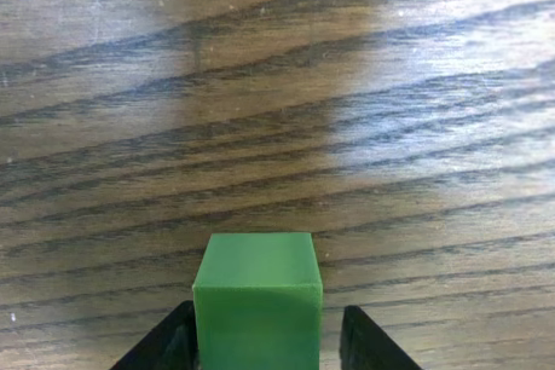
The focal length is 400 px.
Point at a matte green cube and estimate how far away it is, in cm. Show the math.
Pixel: (259, 279)
Edges: (196, 310), (321, 310)
Size in the image = 321 - 196 = 125 px
Actual size ~ 2.5 cm
Distance from the camera = focal length * actual size / size in the image = 400 * 2.5 / 125 = 8.0 cm
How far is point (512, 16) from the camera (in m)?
0.087
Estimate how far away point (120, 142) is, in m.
0.096
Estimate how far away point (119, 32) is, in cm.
8.8
